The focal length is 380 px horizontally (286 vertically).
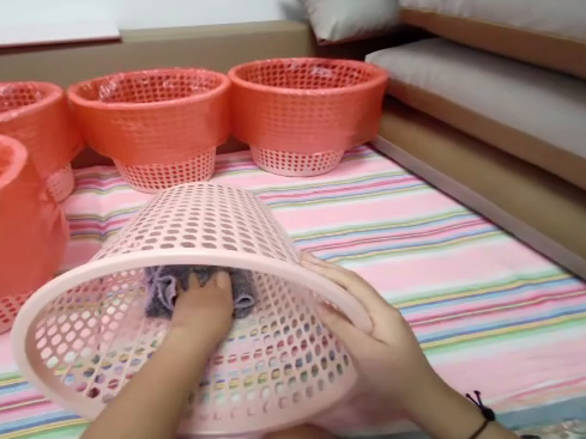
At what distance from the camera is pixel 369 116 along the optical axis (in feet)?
2.440

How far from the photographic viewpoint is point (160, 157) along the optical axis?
657 millimetres

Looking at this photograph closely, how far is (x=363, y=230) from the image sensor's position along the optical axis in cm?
69.5

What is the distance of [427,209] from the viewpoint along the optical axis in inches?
30.28

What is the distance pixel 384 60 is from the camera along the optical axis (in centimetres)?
75.6

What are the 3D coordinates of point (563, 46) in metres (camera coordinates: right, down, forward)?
(0.298, -0.261, 0.468)

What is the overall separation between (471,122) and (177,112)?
467mm

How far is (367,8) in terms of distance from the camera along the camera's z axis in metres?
0.699

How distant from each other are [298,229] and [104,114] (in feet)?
1.355

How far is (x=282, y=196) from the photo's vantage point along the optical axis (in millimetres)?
768

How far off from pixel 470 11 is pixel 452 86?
14.7 cm

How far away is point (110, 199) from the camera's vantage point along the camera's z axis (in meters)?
0.739

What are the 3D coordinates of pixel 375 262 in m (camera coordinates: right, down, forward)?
(0.113, 0.080, 0.625)

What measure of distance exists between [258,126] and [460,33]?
1.204 feet

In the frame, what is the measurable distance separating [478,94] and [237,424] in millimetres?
655

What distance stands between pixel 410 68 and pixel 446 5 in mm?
158

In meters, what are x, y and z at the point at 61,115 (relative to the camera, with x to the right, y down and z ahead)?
(-0.391, -0.229, 0.560)

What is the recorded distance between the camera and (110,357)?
0.421 m
